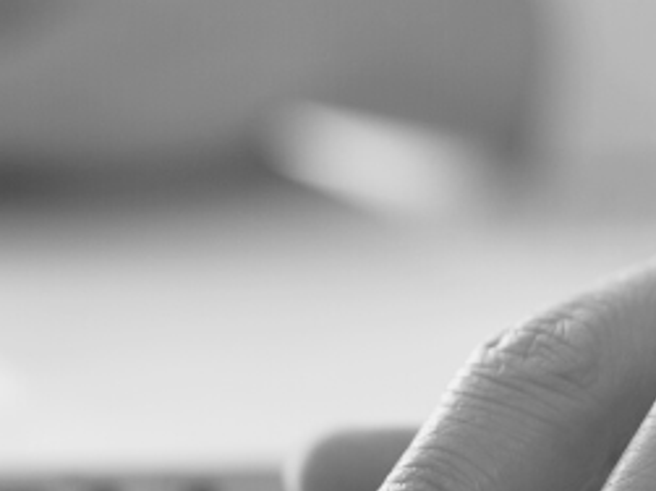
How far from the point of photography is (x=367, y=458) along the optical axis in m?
0.33

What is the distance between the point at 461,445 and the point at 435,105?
0.58m

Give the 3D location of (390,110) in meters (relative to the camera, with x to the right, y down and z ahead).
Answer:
(0.02, -0.05, 0.86)

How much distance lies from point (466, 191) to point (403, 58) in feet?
0.18

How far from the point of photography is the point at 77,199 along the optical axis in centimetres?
80

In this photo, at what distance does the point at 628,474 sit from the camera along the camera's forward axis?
10.8 inches

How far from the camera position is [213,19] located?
0.83 metres

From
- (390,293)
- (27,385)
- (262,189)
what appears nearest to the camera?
(27,385)

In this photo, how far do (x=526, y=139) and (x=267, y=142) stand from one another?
0.30 ft

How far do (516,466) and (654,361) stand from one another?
0.03 metres

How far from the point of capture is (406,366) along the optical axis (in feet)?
1.71

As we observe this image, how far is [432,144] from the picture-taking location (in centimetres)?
92

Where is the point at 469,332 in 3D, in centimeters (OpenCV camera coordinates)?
(3, 2, 56)

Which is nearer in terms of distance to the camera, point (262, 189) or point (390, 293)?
point (390, 293)

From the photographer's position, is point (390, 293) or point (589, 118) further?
point (589, 118)

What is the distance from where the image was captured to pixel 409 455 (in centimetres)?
29

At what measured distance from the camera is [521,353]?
0.31 metres

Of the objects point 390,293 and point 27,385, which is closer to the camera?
point 27,385

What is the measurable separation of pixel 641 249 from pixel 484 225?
3.5 inches

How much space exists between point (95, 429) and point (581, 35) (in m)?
0.46

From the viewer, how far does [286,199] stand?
2.69ft

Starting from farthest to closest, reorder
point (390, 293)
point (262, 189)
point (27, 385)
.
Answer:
point (262, 189) > point (390, 293) > point (27, 385)

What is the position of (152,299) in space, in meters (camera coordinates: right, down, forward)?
(-0.04, 0.01, 0.61)
